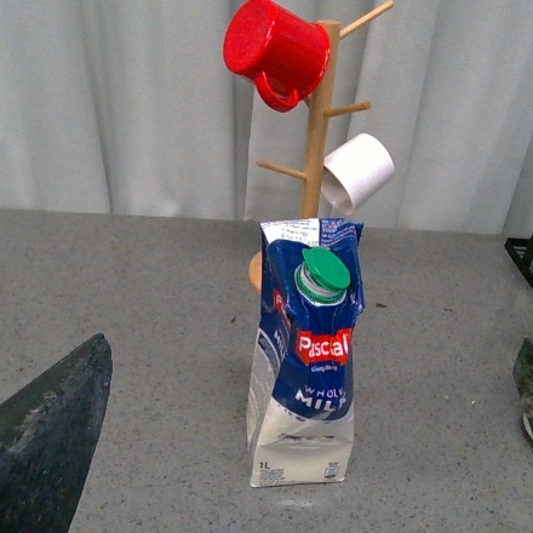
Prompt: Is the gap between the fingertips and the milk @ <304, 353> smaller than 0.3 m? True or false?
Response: True

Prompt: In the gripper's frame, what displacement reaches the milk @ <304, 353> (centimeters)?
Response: Right: 1.2 cm; down: 11.3 cm; forward: 13.2 cm

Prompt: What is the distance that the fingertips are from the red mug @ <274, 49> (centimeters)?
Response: 35.4 cm

